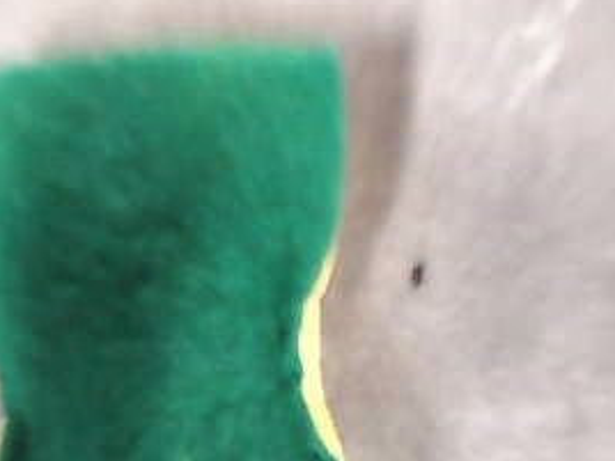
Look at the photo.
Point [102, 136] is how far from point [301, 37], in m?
roughly 0.051 m
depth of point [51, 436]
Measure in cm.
roughly 15.0 cm
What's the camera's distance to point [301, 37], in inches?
roughly 7.2 in
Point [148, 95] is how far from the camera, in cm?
roughly 14.5 cm
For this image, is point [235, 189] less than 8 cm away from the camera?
no
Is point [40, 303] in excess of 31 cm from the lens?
no
